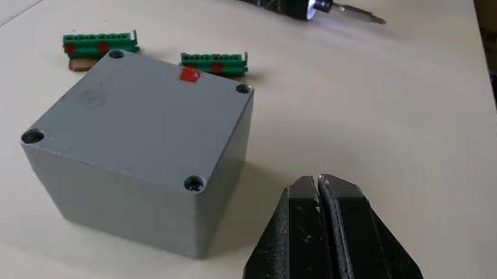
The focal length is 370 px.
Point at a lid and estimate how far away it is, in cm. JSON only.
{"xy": [137, 120], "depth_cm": 15.6}
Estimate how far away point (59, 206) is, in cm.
16.6
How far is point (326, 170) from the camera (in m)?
0.229
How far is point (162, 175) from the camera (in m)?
0.139
